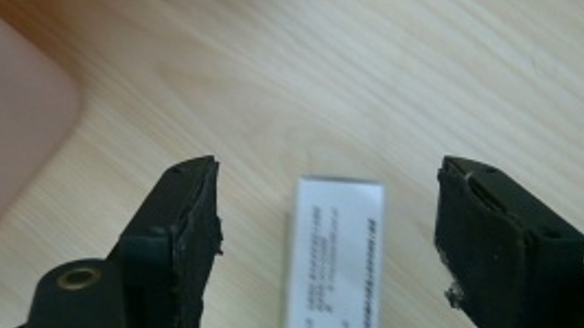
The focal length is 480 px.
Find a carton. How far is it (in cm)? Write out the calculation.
Pixel: (337, 283)
Edges: (285, 299), (379, 303)
Apparent size = sqrt((379 - 285)^2 + (303 - 299)^2) = 94 px
True size ≈ 3.0 cm
Depth = focal length * true size / apparent size = 480 * 3.0 / 94 = 15.3 cm
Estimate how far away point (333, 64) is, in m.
0.256
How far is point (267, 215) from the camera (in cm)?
24.5
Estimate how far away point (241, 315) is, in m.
0.239
